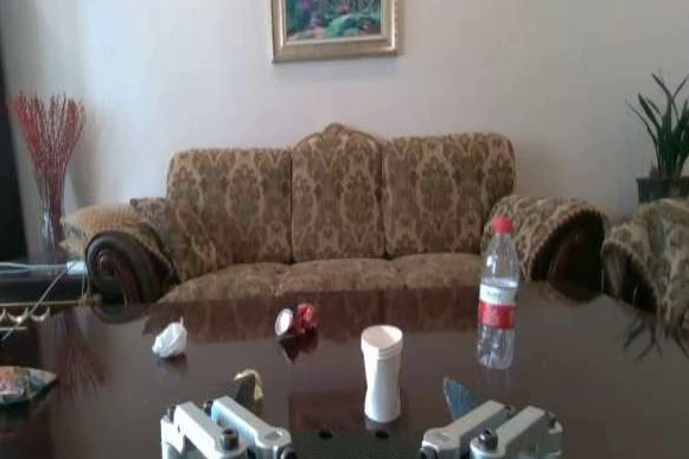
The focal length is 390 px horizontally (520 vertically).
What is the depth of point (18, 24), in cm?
247.1
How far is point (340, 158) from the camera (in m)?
2.223
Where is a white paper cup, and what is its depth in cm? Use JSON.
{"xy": [383, 339], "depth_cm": 55.3}
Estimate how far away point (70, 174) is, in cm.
257.1
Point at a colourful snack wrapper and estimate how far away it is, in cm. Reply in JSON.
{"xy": [4, 384], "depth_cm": 65.9}
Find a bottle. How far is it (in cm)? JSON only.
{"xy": [499, 282], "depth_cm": 67.8}
